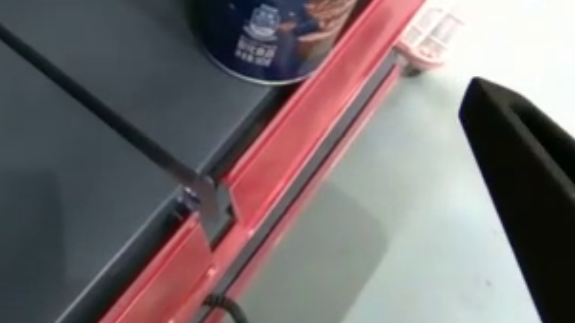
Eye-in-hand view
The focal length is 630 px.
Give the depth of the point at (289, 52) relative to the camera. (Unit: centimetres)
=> 26.7 cm
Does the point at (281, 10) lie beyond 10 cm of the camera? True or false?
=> true
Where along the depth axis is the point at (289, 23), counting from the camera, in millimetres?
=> 250 mm
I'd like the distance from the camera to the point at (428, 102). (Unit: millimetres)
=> 1515 mm
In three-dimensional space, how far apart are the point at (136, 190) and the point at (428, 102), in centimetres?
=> 133.0 cm
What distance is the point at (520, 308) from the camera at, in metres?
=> 1.349 m
